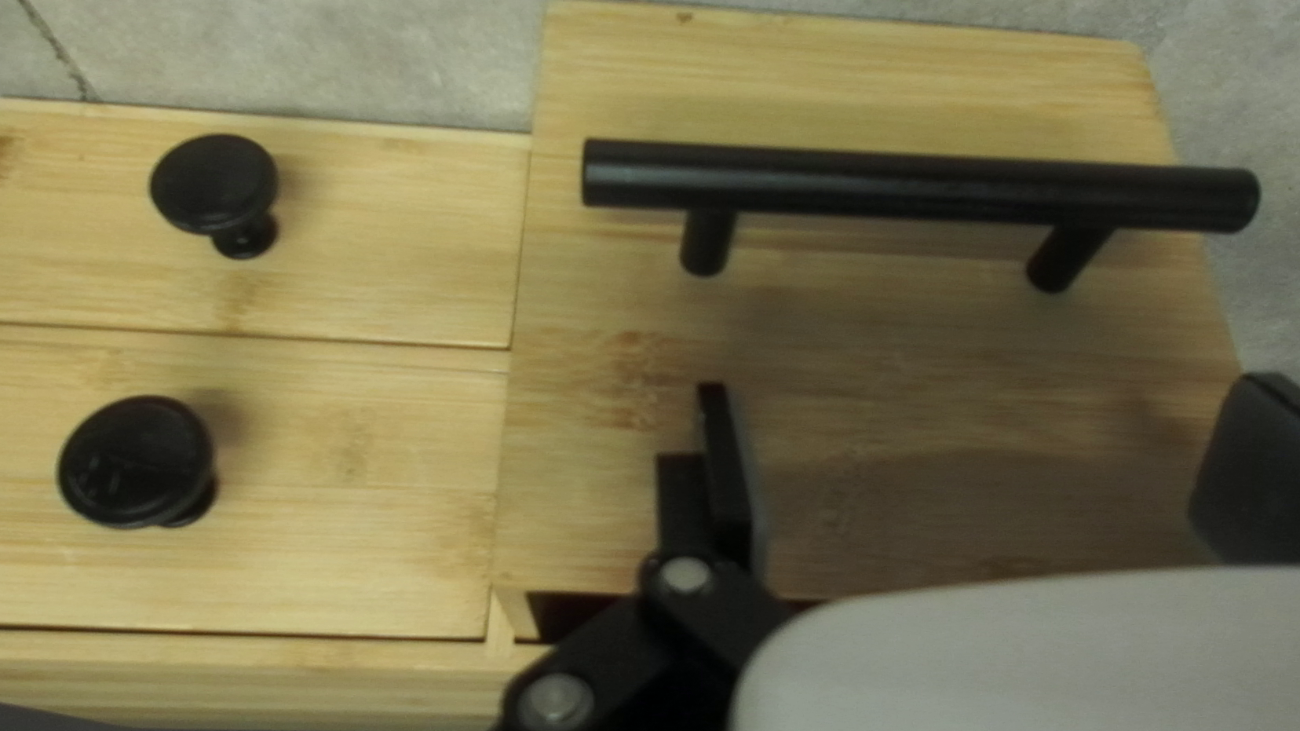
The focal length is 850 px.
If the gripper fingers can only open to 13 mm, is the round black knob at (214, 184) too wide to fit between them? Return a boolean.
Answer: True
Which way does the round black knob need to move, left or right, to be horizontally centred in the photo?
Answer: Right.
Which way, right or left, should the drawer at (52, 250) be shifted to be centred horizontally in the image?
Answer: Right.
